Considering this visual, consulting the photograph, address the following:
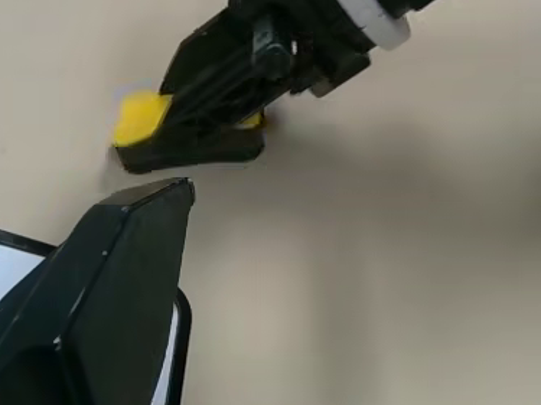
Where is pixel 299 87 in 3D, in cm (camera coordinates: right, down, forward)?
(1.3, -5.0, 24.3)

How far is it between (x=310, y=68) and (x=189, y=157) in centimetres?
7.5

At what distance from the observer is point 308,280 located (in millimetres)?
236

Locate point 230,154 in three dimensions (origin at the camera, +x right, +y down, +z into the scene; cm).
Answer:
(-1.9, -2.3, 27.2)

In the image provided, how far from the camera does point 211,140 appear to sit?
265 millimetres

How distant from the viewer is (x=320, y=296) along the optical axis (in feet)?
0.758

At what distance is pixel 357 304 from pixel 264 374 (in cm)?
4.3

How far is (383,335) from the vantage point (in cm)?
21.6

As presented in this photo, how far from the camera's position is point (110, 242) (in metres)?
0.073

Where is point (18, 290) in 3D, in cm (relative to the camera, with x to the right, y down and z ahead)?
(-2.9, 1.0, 6.9)

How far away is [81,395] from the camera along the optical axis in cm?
6.7

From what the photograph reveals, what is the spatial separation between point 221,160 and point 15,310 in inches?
8.46

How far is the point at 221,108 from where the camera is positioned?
25.1 centimetres

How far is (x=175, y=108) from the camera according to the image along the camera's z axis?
25.5 centimetres

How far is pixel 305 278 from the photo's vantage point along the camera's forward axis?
0.778ft

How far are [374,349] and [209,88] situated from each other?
125 millimetres
